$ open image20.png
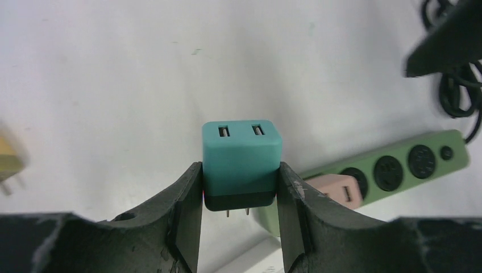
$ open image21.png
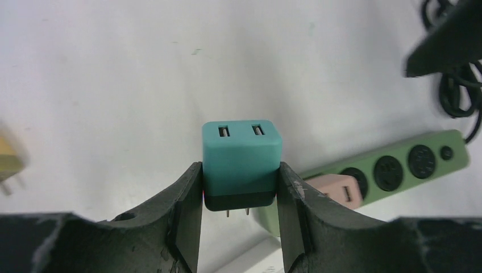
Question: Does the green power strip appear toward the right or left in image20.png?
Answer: right

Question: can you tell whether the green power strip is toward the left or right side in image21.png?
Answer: right

